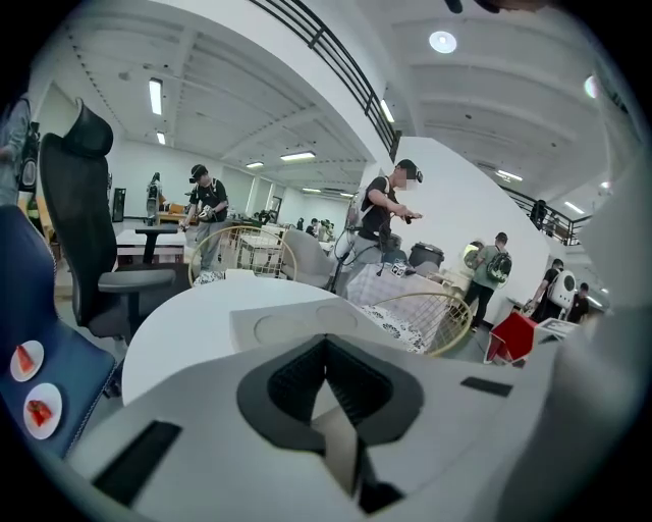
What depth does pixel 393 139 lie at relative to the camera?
3.164 meters

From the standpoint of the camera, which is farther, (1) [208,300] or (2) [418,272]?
(2) [418,272]

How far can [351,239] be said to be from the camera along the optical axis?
1344 mm

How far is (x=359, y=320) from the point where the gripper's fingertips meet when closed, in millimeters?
189

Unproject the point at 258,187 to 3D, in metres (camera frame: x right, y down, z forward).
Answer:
(-2.354, -2.567, 4.907)

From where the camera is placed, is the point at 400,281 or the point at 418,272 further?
the point at 418,272

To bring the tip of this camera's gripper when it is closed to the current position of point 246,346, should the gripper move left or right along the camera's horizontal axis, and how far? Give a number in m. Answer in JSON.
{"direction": "left", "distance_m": 0.104}

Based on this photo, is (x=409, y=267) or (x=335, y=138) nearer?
(x=409, y=267)

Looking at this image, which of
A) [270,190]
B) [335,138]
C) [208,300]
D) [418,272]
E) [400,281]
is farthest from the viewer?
[270,190]

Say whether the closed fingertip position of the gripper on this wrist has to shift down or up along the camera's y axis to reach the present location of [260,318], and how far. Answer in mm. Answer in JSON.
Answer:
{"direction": "down", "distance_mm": 37}

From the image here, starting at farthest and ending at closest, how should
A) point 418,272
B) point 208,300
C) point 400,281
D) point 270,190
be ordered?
point 270,190
point 418,272
point 400,281
point 208,300

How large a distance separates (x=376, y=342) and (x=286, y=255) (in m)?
0.918

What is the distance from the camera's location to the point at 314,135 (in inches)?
103.20

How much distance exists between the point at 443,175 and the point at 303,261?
3.612m

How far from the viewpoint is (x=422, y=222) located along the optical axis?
2.878m

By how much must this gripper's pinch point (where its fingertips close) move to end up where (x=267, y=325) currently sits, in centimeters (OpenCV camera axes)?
(-9.2, 4.4, 9.8)

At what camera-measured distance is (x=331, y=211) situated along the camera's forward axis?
17.861ft

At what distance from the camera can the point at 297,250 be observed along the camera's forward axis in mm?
998

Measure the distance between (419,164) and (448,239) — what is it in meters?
1.794

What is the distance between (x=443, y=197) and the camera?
2.626 metres

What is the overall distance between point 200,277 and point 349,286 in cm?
100.8

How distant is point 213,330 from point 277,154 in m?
5.051

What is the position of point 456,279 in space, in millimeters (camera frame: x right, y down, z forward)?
(2437, 375, 2325)

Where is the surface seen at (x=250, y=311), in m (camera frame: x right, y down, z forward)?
(-0.119, 0.083, 0.225)

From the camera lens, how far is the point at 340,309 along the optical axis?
0.304 m

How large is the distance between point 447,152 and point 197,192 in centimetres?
477.3

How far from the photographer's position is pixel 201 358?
0.518ft
